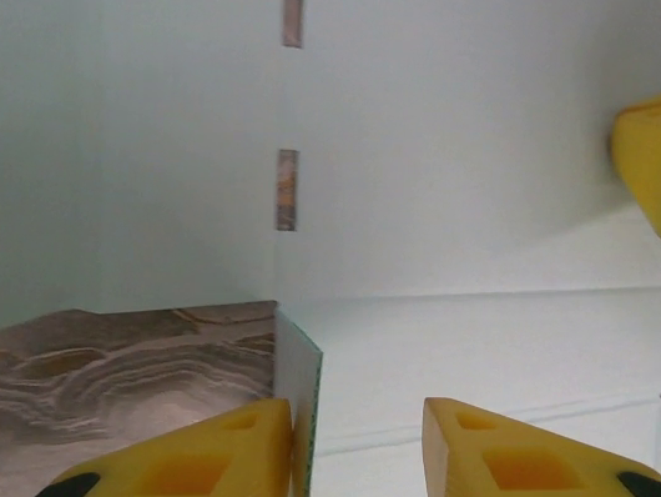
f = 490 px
[request] What's the camera's distance to the spot at pixel (369, 438)? Report lengths in mm. Answer in JSON.
[reply] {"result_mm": 139}
[request] How far from the camera would you say the spot at pixel (157, 364) is? Report lengths in mm. Answer in JSON.
[reply] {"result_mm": 118}
[request] Estimate, in the real 3D scene, the distance from the spot at pixel (157, 364) to the spot at pixel (369, 438). Report lengths in mm. Answer in JSON.
[reply] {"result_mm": 62}
